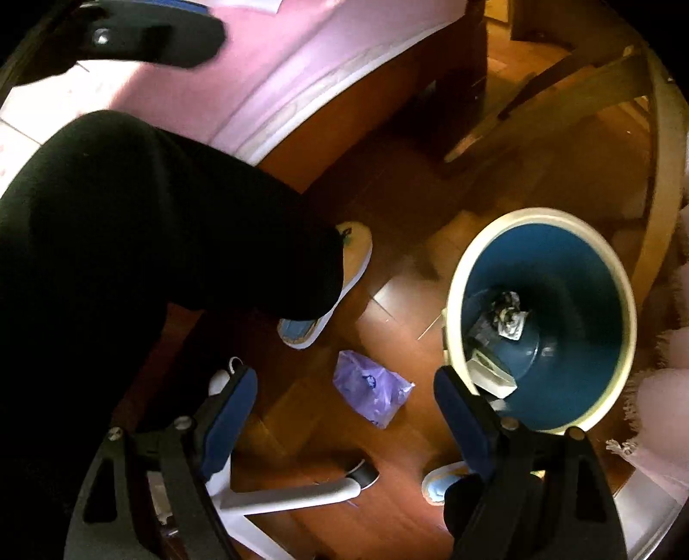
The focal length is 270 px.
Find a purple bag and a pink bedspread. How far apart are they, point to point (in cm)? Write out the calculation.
Purple bag: pixel (371, 390), depth ≈ 44.5 cm
Pink bedspread: pixel (223, 104), depth ≈ 20.2 cm
Offset in the image plane ≈ 40.5 cm
Depth offset = 44.5 - 20.2 = 24.3 cm
Distance = sqrt(offset in the image plane^2 + depth offset^2) = sqrt(40.5^2 + 24.3^2) = 47.2 cm
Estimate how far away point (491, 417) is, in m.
0.073
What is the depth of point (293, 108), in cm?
27.0
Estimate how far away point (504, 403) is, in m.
0.298
